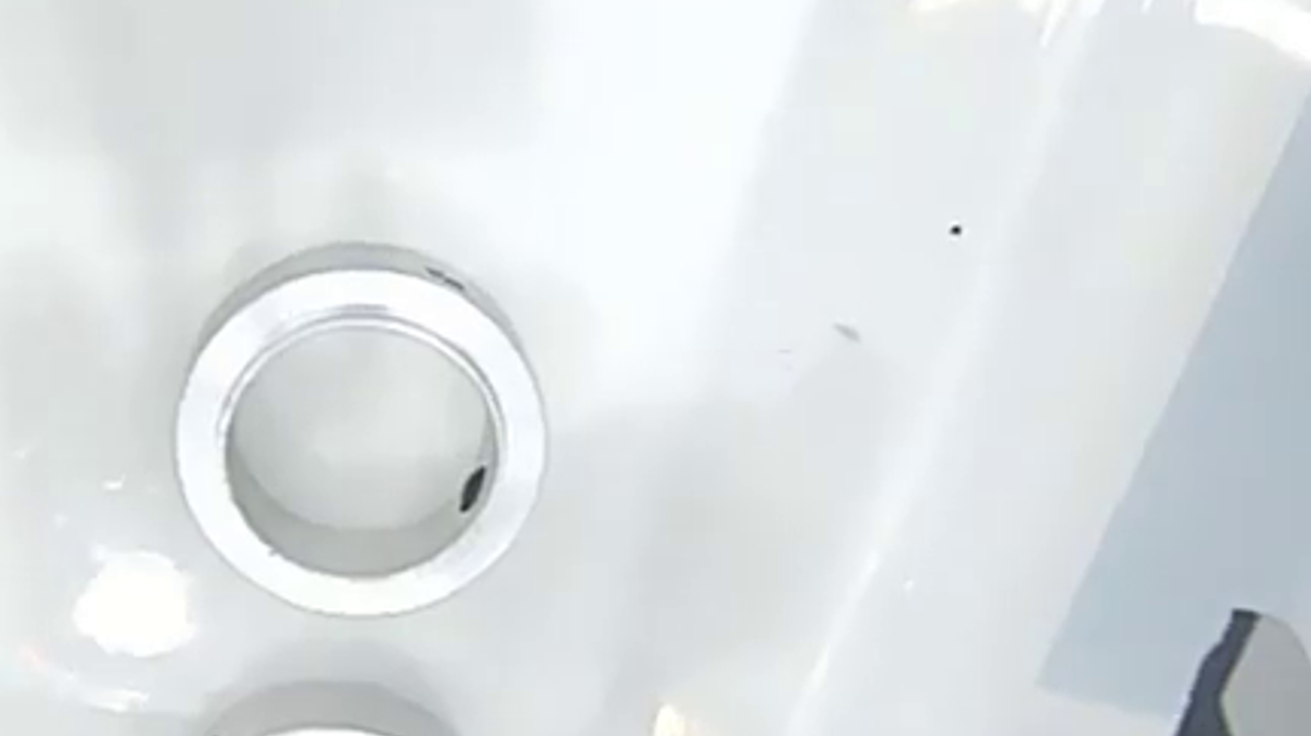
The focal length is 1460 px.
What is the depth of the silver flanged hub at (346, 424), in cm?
19.4
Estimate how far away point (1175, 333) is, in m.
0.210
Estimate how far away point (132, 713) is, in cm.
22.1
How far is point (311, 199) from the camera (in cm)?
19.2
